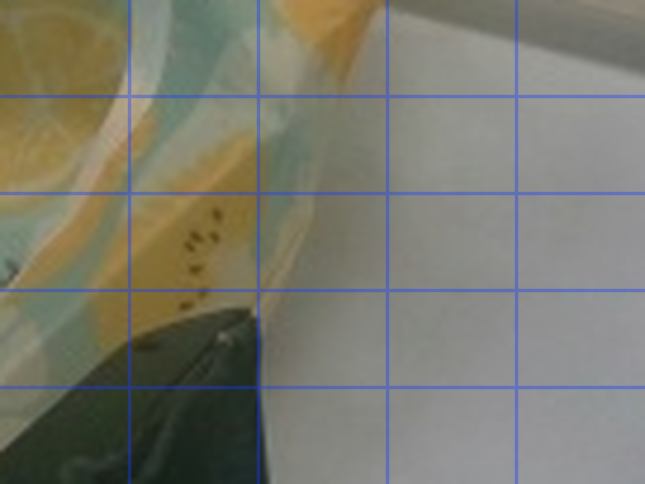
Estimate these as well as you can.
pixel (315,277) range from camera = 0.20 metres
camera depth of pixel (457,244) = 0.19 metres
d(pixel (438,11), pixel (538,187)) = 0.06 metres
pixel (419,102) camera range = 0.22 metres
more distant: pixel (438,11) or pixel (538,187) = Pixel (438,11)
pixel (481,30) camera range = 0.23 metres
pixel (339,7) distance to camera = 0.16 metres
